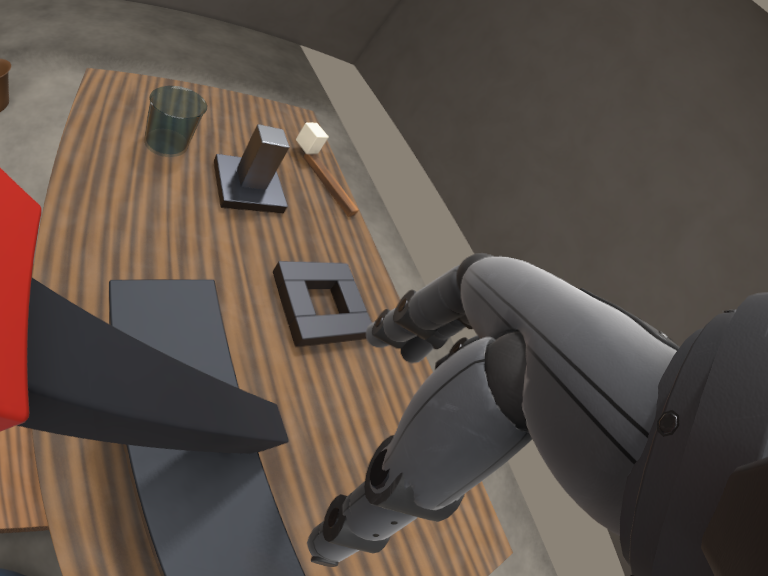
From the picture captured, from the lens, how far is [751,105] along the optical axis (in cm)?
121.0

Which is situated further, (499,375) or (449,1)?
(449,1)

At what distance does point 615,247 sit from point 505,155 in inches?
39.61

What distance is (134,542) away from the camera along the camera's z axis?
26.3 cm

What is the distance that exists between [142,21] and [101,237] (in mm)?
2962

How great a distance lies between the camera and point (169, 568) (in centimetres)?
15.9

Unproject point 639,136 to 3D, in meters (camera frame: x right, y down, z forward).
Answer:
(1.491, -0.884, 1.765)

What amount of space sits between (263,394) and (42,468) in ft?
0.940

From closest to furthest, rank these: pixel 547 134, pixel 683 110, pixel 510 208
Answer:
pixel 683 110, pixel 547 134, pixel 510 208

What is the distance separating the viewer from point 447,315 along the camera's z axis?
5.97 inches

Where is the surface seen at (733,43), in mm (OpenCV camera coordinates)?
(1997, -1397, 1196)

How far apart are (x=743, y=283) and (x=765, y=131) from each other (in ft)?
2.767

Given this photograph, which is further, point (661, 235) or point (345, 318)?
point (661, 235)

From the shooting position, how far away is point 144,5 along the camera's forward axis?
2.179 m

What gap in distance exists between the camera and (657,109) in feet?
5.429

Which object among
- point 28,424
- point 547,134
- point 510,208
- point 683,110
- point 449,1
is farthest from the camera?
point 449,1

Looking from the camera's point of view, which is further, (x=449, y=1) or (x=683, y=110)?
(x=449, y=1)

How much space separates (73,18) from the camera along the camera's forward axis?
1602 mm

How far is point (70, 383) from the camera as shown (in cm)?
7.0

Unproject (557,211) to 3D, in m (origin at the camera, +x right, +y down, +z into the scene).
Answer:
(1.094, -0.482, 2.212)

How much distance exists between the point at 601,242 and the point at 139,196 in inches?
88.54

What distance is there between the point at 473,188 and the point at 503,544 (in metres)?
2.509

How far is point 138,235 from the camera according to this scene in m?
0.459
